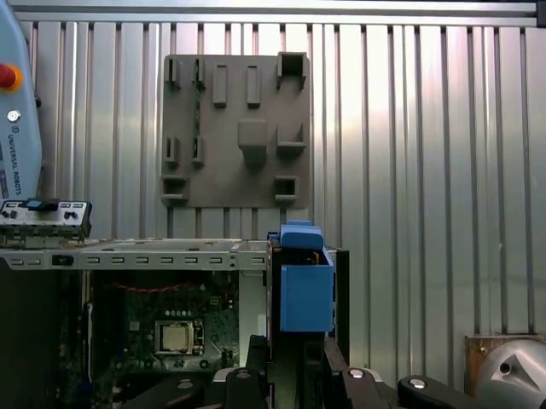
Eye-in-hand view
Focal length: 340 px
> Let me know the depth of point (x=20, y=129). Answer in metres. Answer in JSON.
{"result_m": 0.435}
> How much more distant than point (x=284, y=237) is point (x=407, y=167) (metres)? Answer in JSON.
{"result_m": 0.351}
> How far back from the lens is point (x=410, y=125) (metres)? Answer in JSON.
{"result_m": 0.490}
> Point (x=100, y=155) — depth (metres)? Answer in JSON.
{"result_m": 0.476}
